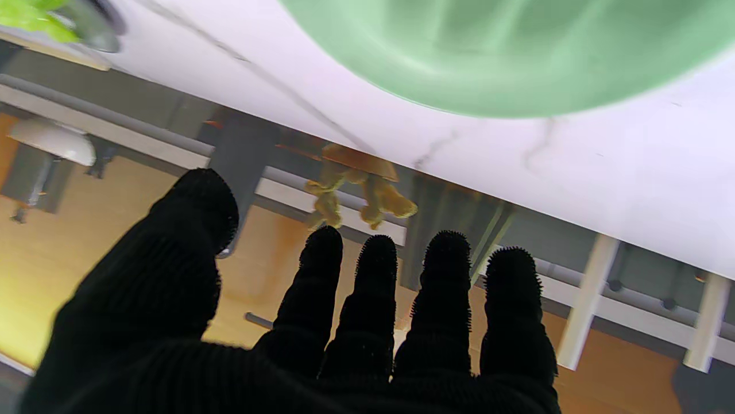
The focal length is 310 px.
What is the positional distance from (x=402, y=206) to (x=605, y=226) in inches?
9.17

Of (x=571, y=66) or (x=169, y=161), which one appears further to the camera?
(x=169, y=161)

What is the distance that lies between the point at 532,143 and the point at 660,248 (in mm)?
252

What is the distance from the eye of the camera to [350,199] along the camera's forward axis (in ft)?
1.459

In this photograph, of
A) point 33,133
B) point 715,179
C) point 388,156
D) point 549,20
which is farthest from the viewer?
point 33,133

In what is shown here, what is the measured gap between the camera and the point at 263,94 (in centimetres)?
35.8

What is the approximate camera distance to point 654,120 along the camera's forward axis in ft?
0.569

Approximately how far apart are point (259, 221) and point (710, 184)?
0.454 metres

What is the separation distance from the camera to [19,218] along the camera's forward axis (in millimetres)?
479

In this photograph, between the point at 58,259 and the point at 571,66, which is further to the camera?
the point at 58,259

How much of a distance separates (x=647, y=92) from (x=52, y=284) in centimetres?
69.8

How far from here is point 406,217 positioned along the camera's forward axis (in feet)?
1.406

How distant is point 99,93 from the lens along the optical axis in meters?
0.494

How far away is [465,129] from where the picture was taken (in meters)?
0.261

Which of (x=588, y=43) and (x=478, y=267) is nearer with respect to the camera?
(x=588, y=43)

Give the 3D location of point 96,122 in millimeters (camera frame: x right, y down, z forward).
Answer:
(-406, -145, 488)

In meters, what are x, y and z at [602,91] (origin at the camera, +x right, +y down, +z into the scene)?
(0.132, -0.066, 0.166)

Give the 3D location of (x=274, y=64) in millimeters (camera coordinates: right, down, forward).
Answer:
(-72, -134, 279)

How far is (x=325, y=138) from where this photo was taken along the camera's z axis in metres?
0.428

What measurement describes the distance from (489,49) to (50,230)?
0.631 m

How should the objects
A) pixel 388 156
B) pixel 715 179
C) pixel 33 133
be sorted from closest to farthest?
pixel 715 179 < pixel 388 156 < pixel 33 133

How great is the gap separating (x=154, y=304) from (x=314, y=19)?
0.634 ft

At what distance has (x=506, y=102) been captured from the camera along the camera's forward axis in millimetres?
203
